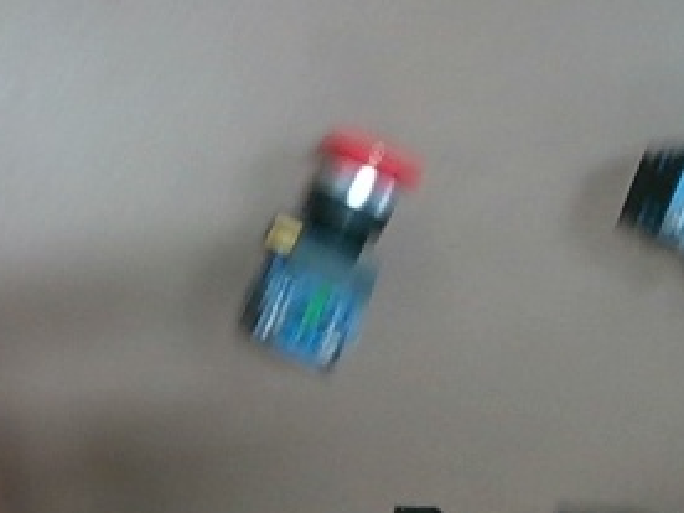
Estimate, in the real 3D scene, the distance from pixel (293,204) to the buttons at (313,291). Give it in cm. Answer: Looks like 4 cm.
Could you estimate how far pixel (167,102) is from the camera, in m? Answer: I'd estimate 0.34 m.
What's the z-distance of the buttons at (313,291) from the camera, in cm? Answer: Depth: 34 cm.
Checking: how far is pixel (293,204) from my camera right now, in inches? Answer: Depth: 14 in.
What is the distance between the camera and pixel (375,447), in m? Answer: I'd say 0.38 m.
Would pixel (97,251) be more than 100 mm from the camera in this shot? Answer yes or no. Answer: Yes.
